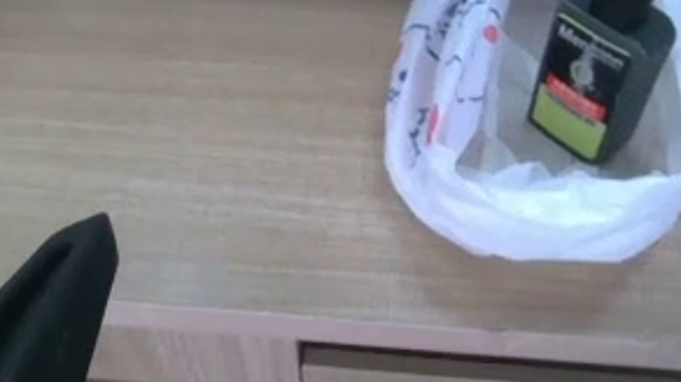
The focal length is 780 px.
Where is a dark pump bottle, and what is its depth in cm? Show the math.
Pixel: (609, 40)
Endpoints: (552, 29), (657, 67)
Size in the image = √((657 − 552)² + (67 − 29)²) = 112 px
Physical size ≈ 6.0 cm
Distance from the camera = focal length × physical size / size in the image = 780 × 6.0 / 112 = 41.8 cm
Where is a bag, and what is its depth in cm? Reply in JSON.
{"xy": [495, 187], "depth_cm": 38.1}
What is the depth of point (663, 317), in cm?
41.9
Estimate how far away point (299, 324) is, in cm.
41.6
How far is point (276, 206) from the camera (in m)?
0.451
